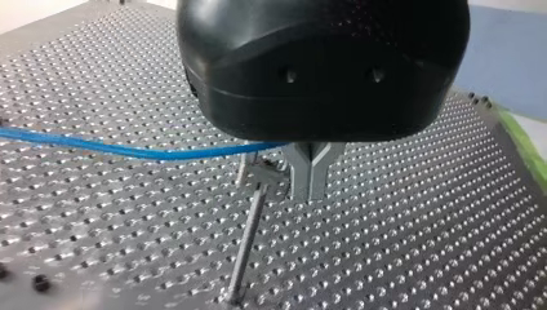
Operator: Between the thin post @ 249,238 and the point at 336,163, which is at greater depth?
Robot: the point at 336,163
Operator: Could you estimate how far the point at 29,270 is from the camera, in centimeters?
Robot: around 27.3 cm
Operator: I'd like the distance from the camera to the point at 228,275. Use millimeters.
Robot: around 310 mm
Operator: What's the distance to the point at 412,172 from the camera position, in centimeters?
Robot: around 51.2 cm
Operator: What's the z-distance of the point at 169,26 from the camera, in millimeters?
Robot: around 738 mm
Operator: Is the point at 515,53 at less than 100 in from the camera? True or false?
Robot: true
